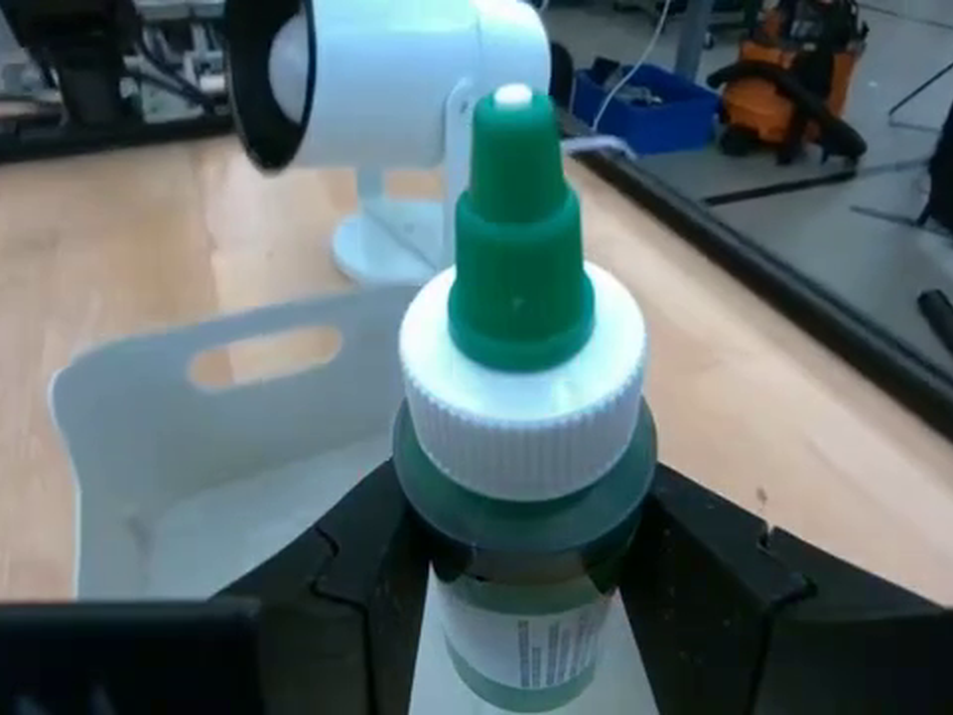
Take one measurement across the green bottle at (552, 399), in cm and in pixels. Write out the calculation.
Real size ≈ 2.6 cm
Edges: (408, 399), (640, 399)
Apparent size = 640 - 408 = 232 px
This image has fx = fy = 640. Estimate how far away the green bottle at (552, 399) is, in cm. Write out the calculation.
Distance = focal length × real size / apparent size = 640 × 2.6 / 232 = 7.2 cm
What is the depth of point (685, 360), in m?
0.343
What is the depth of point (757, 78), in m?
2.489
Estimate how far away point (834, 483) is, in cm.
27.8
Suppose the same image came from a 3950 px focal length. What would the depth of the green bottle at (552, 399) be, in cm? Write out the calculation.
Distance = focal length × real size / apparent size = 3950 × 2.6 / 232 = 44.3 cm
